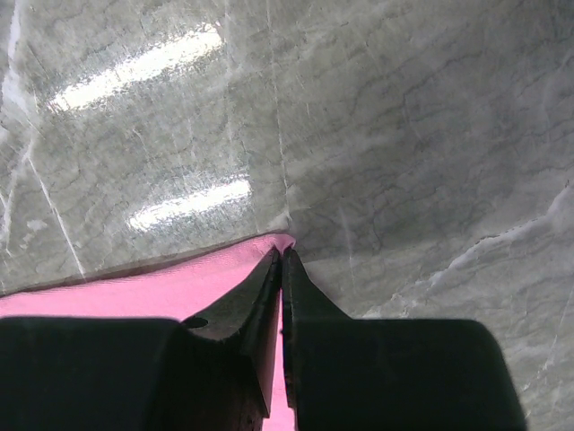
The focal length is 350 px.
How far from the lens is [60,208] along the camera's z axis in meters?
0.147

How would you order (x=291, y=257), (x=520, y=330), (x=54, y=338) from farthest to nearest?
(x=520, y=330) → (x=291, y=257) → (x=54, y=338)

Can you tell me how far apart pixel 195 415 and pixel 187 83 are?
0.107 m

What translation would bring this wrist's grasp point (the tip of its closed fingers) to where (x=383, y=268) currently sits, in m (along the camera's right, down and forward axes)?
(0.044, 0.005, 0.004)

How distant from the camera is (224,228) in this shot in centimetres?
14.7

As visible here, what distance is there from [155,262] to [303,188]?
7.7 centimetres

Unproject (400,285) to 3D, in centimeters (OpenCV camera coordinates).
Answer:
(4.7, 3.2, 15.7)

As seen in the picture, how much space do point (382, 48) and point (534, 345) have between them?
0.160 metres

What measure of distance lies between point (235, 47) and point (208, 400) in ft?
0.338

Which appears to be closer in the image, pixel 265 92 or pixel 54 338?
pixel 54 338

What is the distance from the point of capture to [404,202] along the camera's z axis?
0.448ft

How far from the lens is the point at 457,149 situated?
0.125 meters

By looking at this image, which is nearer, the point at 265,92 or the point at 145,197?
the point at 265,92

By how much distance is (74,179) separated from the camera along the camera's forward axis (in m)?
0.140

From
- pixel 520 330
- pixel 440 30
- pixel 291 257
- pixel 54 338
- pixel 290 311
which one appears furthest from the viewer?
pixel 520 330

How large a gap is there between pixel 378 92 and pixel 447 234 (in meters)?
0.065

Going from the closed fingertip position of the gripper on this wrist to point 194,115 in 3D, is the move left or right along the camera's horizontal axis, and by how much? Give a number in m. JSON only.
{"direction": "left", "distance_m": 0.030}

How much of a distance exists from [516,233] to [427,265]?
0.120 ft

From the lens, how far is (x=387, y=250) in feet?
0.486

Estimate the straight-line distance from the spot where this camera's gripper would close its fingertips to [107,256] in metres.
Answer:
0.080

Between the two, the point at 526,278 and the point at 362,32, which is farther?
the point at 526,278

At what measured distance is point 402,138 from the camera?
12.4cm

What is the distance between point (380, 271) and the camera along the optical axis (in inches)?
6.06

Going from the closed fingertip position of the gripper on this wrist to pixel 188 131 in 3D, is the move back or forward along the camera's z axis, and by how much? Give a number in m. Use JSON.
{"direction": "back", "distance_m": 0.022}

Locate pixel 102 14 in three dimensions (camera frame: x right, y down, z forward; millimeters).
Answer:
(-60, -63, 110)

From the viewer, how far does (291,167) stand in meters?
0.132

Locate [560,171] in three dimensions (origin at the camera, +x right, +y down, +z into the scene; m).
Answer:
(0.097, -0.015, 0.127)
